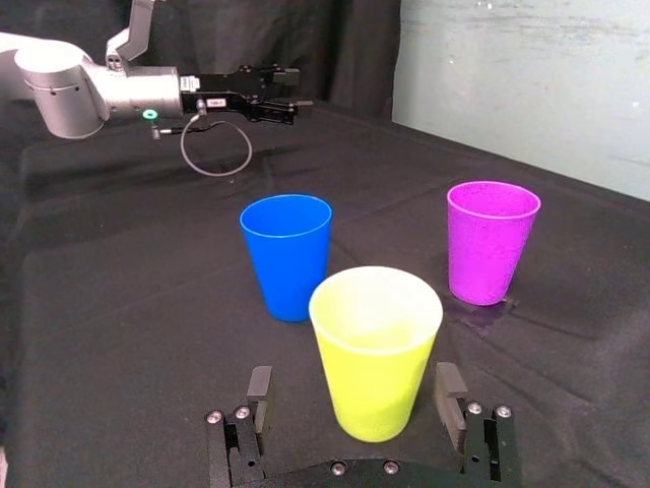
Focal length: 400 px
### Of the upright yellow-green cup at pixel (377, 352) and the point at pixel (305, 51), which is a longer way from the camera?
point at pixel (305, 51)

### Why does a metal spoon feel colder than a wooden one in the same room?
Metal conducts heat away from your hand faster than wood does.

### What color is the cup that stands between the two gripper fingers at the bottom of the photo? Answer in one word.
Yellow

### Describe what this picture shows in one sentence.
Three plastic cups stand on a dark cloth surface, with a robot arm in the background and gripper fingers at the bottom edge.

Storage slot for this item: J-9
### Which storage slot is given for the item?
The storage slot is J-9.

